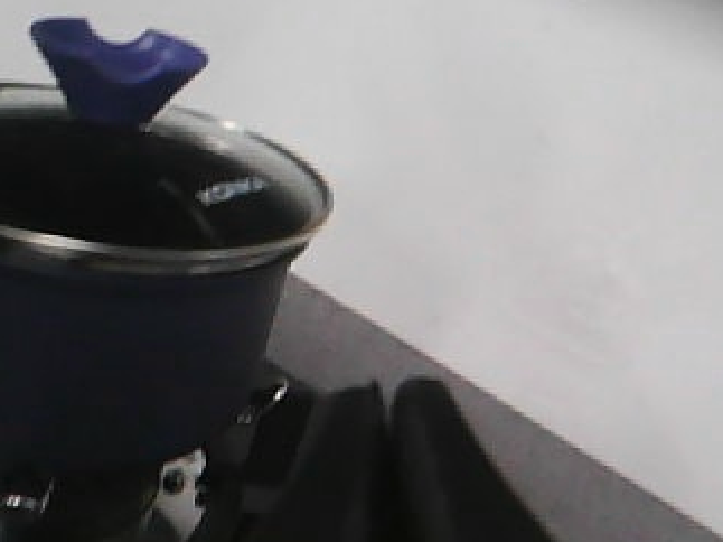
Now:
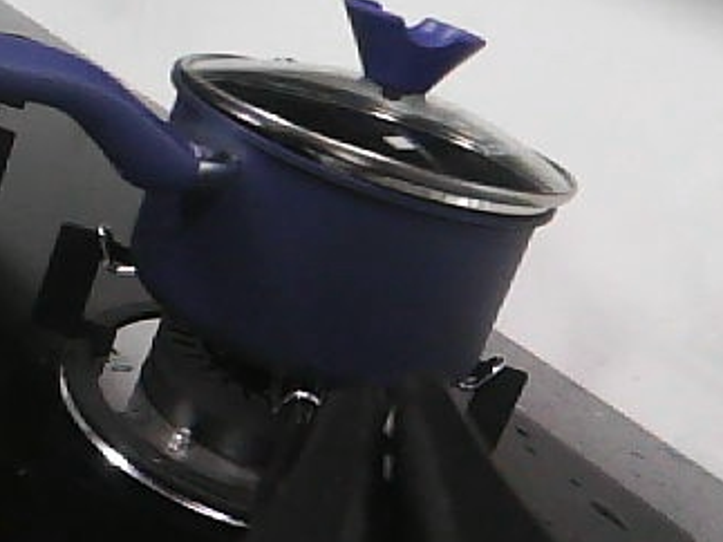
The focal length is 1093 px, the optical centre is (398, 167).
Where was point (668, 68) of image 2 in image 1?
[472, 15]
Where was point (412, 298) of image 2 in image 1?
[142, 373]
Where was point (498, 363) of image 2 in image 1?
[280, 387]
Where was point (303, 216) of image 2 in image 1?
out of view
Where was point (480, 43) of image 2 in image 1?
[202, 61]
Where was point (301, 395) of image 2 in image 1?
[33, 487]
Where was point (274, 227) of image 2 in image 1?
out of view
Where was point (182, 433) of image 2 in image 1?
out of view
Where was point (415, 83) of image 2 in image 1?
[141, 110]
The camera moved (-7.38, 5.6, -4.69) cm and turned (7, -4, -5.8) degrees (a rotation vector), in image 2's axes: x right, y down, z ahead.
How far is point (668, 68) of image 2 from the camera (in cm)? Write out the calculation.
Same point in image 1: (472, 15)
Lens distortion: small
Corrected for the turn = (472, 15) rotated by (-7, 4, 5.8) degrees = (556, 161)
Parallax in x = 556 − 668 = -112 px
Pixels from centre = 556 − 398 = 158 px
Depth = (focal length × move right − pixels from centre × move ahead) ÷ parallax = (1093 × (-7.38) − 158 × (-4.69)) ÷ (-112) = (-8066.34 − (-741.02)) ÷ (-112) = -7325.32 ÷ (-112) = 65.4 cm
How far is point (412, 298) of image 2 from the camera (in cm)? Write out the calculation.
Same point in image 1: (142, 373)
Lens distortion: small
Corrected for the turn = (142, 373) rotated by (-7, 4, 5.8) degrees = (188, 487)
Parallax in x = 188 − 412 = -224 px
Pixels from centre = 188 − 398 = -210 px
Depth = (focal length × move right − pixels from centre × move ahead) ÷ parallax = (1093 × (-7.38) − (-210) × (-4.69)) ÷ (-224) = (-8066.34 − 984.9) ÷ (-224) = -9051.24 ÷ (-224) = 40.4 cm
